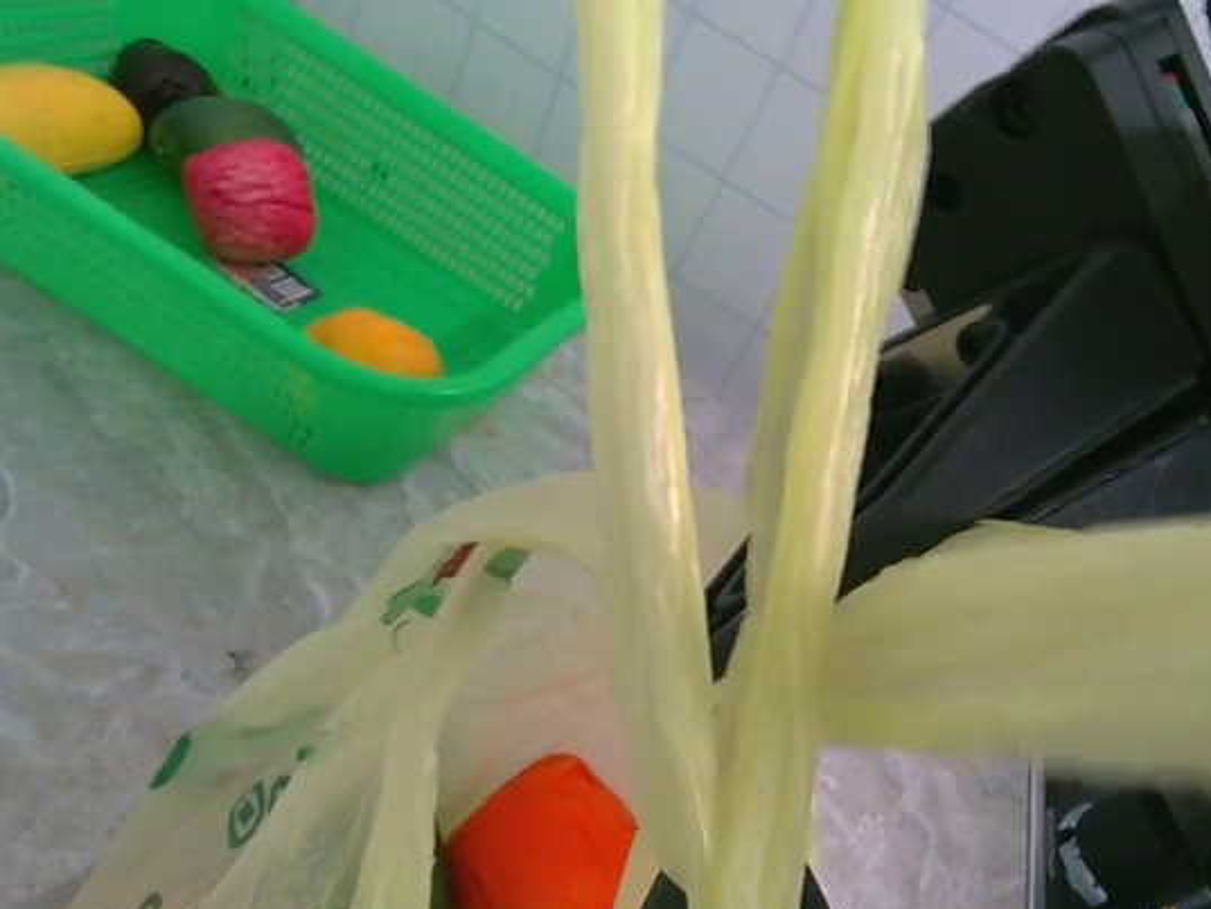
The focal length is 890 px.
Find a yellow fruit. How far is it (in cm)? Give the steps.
Position in the image: (373, 339)
Opposite edges: (323, 319), (442, 367)
Span in pixels = sqrt((442 - 323)^2 + (367 - 319)^2) = 128 px
Actual span: about 5.9 cm
Distance = focal length * actual span / span in pixels = 890 * 5.9 / 128 = 41.0 cm
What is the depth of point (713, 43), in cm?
60.5
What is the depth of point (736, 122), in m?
0.63
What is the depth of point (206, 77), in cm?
54.2
